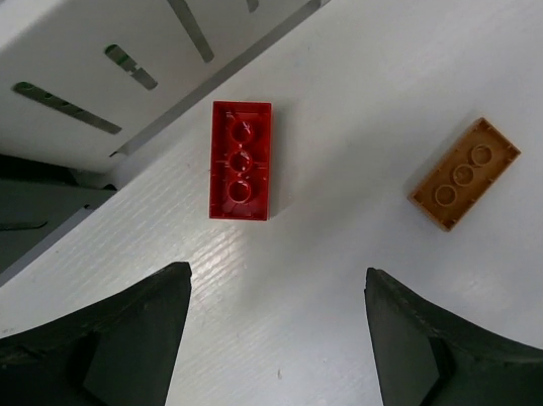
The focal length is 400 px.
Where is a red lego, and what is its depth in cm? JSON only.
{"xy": [241, 151], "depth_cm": 21.5}
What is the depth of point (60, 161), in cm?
19.4
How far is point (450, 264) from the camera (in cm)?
24.7
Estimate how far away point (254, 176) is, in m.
0.22
